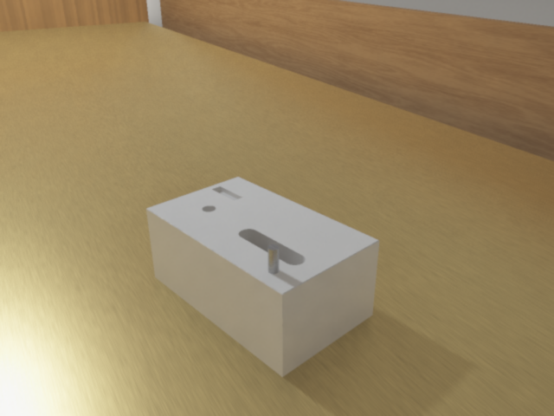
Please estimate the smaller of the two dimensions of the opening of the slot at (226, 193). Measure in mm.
9 millimetres.

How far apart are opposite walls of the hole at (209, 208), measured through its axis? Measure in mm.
10 millimetres.

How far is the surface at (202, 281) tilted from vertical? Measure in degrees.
0 deg.

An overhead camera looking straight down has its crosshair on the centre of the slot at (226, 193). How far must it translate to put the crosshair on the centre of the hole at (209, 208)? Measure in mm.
29 millimetres.

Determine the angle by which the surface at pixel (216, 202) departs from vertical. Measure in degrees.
88 deg.

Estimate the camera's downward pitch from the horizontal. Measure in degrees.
26 deg.

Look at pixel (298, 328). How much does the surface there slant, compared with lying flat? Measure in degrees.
90 deg.

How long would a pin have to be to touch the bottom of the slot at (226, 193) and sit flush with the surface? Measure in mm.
4 millimetres.

